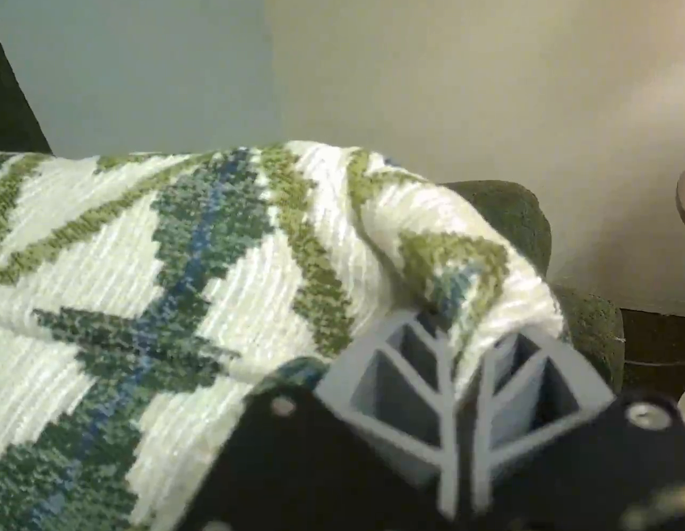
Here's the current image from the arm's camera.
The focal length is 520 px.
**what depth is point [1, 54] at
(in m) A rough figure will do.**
around 0.61 meters

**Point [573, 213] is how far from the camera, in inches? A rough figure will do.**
around 51 inches

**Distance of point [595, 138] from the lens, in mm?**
around 1166 millimeters

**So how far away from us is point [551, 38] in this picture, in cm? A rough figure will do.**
around 109 centimeters

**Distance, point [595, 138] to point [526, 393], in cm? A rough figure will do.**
around 127 centimeters

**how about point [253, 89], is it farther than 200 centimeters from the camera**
no

